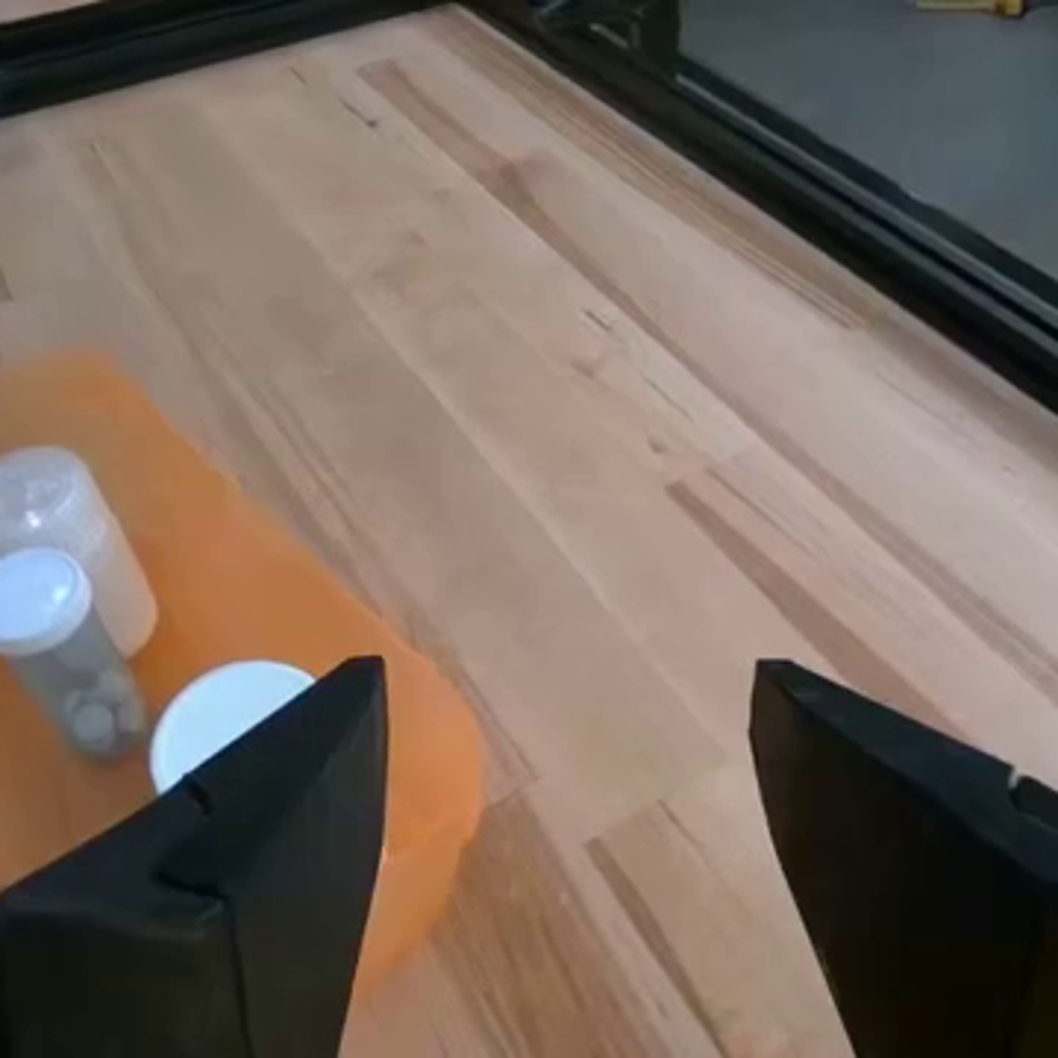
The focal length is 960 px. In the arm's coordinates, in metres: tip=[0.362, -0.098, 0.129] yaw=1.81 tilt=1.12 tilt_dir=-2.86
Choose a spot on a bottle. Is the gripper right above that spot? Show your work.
Bottle: pixel (36, 504)
Where the gripper would land: (590, 1046)
Error right in the image ≈ -0.129 m
Error up in the image ≈ 0.105 m
Image right, in the arm's axes = (cos(yaw), sin(yaw)) = (cos(1.81), sin(1.81)) = (-0.237, 0.972)
Image up, in the arm's axes = (-sin(yaw), cos(yaw)) = (-0.972, -0.237)
Move = error right * image right + error up * image up = -0.129 * (-0.237, 0.972) + 0.105 * (-0.972, -0.237) = (-0.071, -0.150) m
Goal = tip + move = (0.362, -0.098) + (-0.071, -0.150) = (0.291, -0.248) m
Length of the move = sqrt((-0.071)^2 + (-0.150)^2) = 0.166 m
Lined up (within 0.02 m)? 0.166 >= 0.02, so no
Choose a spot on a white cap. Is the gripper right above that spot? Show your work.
White cap: pixel (236, 692)
Where the gripper would land: (590, 1046)
Error right in the image ≈ -0.066 m
Error up in the image ≈ 0.043 m
Image right, in the arm's axes = (cos(yaw), sin(yaw)) = (cos(1.81), sin(1.81)) = (-0.237, 0.972)
Image up, in the arm's axes = (-sin(yaw), cos(yaw)) = (-0.972, -0.237)
Move = error right * image right + error up * image up = -0.066 * (-0.237, 0.972) + 0.043 * (-0.972, -0.237) = (-0.026, -0.074) m
Goal = tip + move = (0.362, -0.098) + (-0.026, -0.074) = (0.336, -0.172) m
Length of the move = sqrt((-0.026)^2 + (-0.074)^2) = 0.078 m
Lined up (within 0.02 m)? 0.078 >= 0.02, so no
